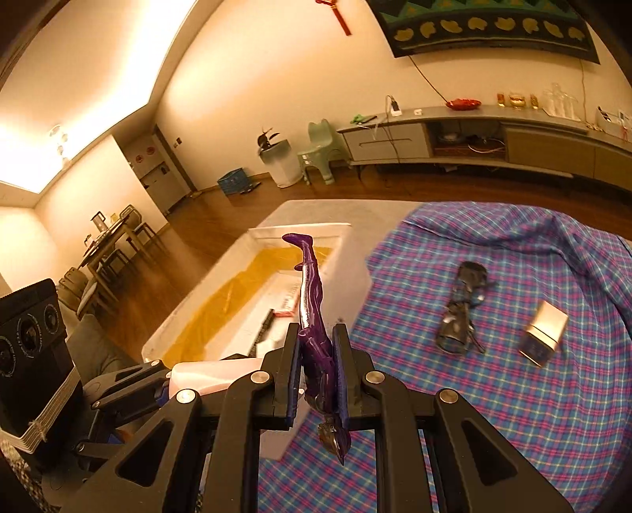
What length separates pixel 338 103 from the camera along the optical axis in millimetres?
1644

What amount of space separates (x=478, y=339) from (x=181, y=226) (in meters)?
3.900

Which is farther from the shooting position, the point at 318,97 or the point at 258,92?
the point at 258,92

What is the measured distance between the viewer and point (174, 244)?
9.147 ft

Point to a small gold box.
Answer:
(545, 332)

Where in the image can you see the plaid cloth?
(514,414)

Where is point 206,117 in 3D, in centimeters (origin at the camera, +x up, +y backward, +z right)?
(212.5, -269.9, -154.1)

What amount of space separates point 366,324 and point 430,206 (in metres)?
0.294

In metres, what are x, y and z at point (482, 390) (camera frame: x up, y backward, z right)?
(-0.136, -0.198, 0.184)

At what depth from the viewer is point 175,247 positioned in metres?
2.688

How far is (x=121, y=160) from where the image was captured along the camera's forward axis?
2.845 meters

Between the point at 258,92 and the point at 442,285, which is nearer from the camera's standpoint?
the point at 442,285

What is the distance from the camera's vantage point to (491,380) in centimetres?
19.9

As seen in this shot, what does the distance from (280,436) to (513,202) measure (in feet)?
4.667

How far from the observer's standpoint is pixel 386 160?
4.841 feet

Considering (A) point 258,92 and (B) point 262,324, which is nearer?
(B) point 262,324

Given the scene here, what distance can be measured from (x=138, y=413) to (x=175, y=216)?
503.7cm

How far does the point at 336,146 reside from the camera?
191.5cm

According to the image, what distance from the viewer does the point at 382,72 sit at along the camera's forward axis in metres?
1.234
